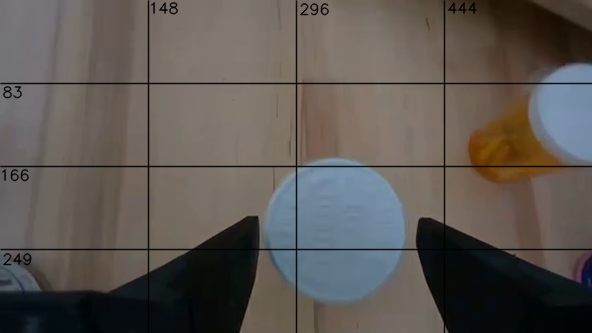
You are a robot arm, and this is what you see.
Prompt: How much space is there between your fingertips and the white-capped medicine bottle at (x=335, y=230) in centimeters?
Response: 1.5

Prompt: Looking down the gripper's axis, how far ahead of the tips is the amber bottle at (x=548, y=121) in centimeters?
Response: 4.0

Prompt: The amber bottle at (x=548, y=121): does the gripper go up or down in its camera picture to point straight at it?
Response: up

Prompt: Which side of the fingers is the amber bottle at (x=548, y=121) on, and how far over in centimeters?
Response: right by 9.0

